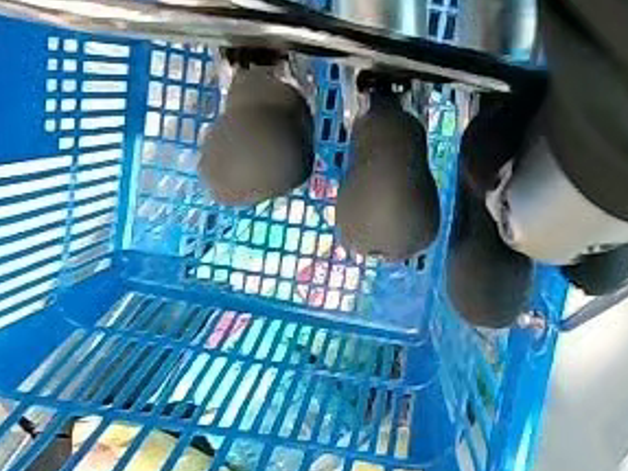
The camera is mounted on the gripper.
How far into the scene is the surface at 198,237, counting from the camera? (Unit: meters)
0.505m
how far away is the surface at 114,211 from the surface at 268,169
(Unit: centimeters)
37.6cm
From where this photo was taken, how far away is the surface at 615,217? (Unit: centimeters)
8.4cm
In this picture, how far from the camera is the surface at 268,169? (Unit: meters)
0.121m
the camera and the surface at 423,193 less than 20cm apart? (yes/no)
yes
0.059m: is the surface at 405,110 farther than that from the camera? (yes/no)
yes
